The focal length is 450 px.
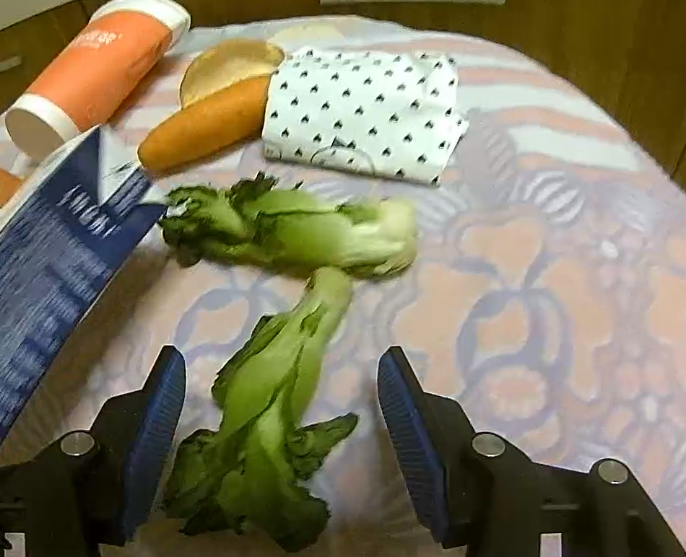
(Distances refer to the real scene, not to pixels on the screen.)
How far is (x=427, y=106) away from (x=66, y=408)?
190mm

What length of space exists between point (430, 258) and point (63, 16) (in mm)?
404

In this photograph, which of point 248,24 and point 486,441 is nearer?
point 486,441

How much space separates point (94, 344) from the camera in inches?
6.12

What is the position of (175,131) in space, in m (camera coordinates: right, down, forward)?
(-0.077, -0.068, 0.188)

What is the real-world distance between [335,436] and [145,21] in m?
0.250

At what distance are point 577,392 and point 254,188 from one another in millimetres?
134

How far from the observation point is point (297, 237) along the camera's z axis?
149mm

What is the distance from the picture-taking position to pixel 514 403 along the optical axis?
0.129 m

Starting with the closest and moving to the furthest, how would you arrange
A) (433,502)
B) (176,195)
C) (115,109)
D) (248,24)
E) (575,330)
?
(433,502)
(575,330)
(176,195)
(115,109)
(248,24)

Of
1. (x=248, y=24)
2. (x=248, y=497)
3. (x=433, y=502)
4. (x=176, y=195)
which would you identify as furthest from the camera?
(x=248, y=24)

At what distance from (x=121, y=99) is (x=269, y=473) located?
8.75 inches

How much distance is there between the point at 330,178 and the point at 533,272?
9.4 centimetres

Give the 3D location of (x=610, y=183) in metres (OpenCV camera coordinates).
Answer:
(0.122, -0.040, 0.171)

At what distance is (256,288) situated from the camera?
16.4cm

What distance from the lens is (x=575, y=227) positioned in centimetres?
15.9

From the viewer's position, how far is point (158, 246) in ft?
0.587

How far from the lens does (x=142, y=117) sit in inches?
9.17

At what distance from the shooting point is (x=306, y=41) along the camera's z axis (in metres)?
0.259

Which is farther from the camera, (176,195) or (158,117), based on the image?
(158,117)

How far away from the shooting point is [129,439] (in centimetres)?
7.8

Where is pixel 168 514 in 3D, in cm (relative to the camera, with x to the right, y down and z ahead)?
(-5.0, 7.3, 11.4)

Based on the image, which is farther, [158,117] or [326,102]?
[158,117]
